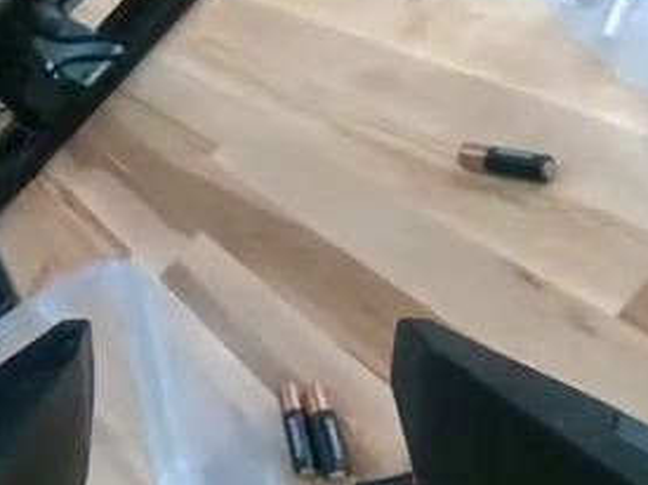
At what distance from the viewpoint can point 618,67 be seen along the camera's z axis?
1.437 ft

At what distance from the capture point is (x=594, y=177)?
1.339 feet

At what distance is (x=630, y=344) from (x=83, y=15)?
0.610 metres

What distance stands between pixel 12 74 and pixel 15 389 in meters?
0.611

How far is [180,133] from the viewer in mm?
586

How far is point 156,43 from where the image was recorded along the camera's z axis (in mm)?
675

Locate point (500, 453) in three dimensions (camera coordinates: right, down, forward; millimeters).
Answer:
(17, 21, 83)

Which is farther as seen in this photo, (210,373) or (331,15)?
(331,15)

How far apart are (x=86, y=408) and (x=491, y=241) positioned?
340 mm

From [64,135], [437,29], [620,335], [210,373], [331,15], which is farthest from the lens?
[64,135]

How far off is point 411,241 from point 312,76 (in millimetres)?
173

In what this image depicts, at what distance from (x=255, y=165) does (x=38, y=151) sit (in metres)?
0.239

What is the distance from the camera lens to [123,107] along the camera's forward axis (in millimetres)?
643

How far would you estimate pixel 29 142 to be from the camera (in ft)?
2.126

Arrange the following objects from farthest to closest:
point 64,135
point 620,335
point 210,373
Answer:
1. point 64,135
2. point 210,373
3. point 620,335

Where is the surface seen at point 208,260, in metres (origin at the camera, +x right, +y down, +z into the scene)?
(-0.077, 0.011, 0.499)

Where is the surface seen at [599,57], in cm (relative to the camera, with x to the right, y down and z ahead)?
(14.6, -10.1, 44.7)

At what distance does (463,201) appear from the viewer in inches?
17.13

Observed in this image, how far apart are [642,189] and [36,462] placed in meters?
0.369

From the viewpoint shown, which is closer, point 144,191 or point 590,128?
point 590,128

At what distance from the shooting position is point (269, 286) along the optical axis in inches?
18.20

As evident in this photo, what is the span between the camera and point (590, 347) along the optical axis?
1.188 ft

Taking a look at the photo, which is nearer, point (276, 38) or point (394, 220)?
point (394, 220)
